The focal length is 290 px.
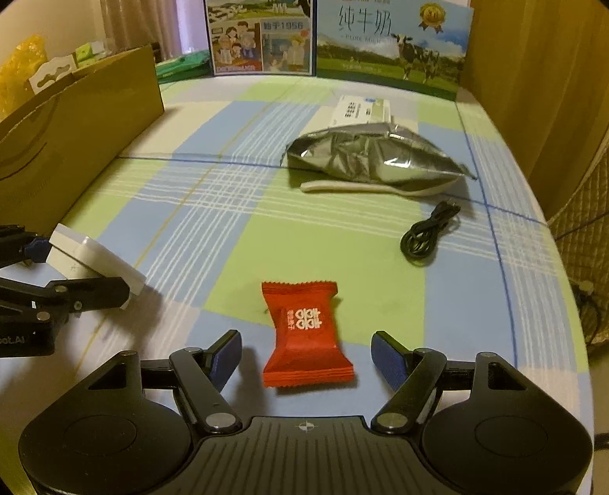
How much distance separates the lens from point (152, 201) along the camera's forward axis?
0.271 metres

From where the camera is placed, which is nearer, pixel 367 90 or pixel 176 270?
pixel 176 270

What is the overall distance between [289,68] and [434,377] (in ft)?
1.930

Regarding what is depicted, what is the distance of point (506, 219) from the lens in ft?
0.828

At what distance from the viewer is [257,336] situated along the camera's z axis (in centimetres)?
17.8

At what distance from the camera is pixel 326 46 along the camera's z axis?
1.486ft

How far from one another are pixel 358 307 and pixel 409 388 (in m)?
0.124

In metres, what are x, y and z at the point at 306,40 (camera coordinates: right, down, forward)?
(0.002, -0.393, 0.451)

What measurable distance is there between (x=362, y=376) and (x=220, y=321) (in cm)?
9.8

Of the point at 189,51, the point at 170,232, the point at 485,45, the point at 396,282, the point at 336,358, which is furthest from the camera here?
the point at 189,51

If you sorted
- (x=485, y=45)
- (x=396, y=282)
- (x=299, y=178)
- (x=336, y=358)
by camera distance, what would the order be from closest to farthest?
(x=336, y=358)
(x=396, y=282)
(x=299, y=178)
(x=485, y=45)

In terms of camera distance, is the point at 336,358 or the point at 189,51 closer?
the point at 336,358

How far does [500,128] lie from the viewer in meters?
0.581

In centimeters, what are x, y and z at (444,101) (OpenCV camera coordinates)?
(26.1, -27.9, 45.7)

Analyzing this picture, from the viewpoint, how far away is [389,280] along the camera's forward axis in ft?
0.676

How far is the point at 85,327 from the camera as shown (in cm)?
17.5

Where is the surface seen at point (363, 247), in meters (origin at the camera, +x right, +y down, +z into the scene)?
(0.046, 0.000, 0.227)

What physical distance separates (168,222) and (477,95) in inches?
27.84

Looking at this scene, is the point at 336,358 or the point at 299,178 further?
the point at 299,178

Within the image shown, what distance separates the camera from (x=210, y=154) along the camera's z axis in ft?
1.059

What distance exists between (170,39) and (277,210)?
1673 millimetres

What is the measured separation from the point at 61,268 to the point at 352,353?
190 mm

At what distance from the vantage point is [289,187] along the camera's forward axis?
0.277m
